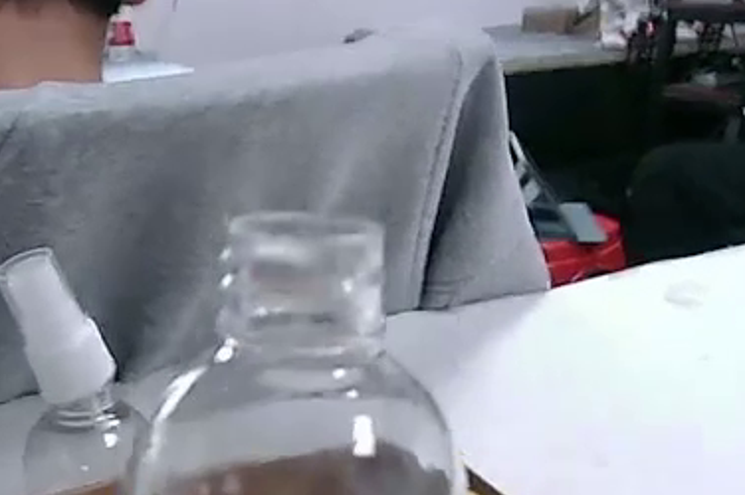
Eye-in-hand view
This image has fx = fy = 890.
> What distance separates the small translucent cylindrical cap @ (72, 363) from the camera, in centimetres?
26.2 centimetres.
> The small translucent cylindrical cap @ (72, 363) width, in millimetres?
19 millimetres.
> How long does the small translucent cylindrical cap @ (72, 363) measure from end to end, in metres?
0.046 metres.
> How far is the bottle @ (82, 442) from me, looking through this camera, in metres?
0.274 metres.
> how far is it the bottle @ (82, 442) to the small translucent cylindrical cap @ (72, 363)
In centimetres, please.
2.7 centimetres.
